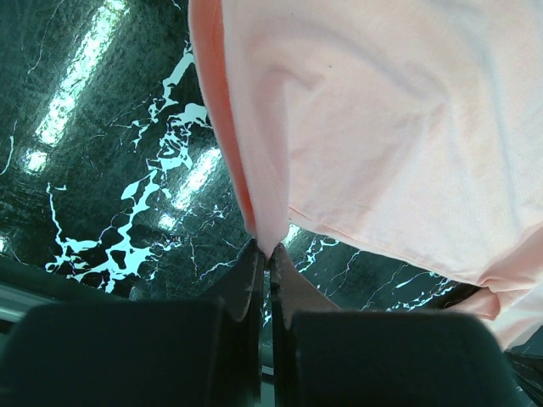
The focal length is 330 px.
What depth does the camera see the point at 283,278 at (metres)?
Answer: 0.098 metres.
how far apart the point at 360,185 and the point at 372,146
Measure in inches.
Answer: 1.2 inches.
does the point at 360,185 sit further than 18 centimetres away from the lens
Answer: Yes.
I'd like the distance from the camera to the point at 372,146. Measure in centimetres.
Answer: 23.7 centimetres.
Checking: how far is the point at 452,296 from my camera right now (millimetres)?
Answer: 352 millimetres.
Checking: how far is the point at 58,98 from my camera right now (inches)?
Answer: 7.2 inches.
